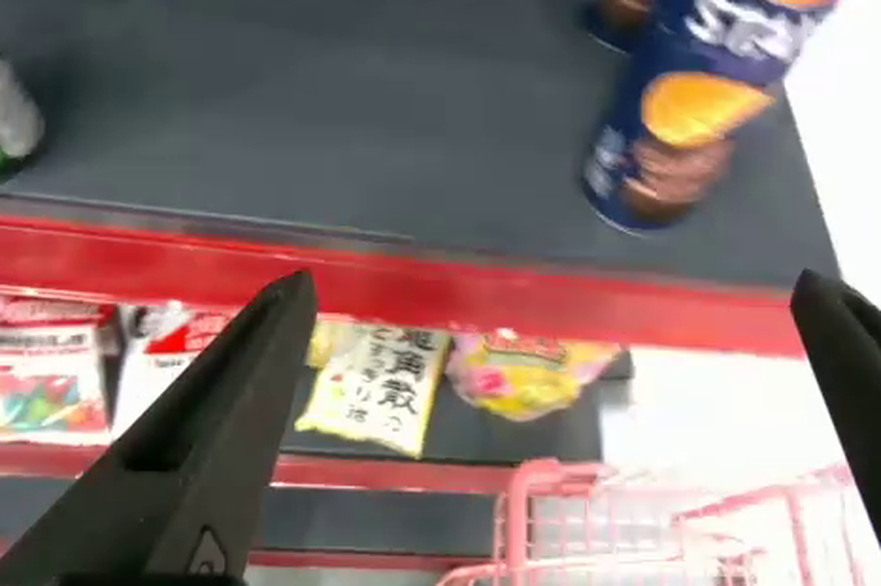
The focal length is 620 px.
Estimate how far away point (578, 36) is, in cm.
39.6
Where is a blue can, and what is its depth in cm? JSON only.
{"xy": [734, 21], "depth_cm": 22.0}
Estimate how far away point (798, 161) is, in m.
0.373
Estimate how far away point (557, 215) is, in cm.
31.9
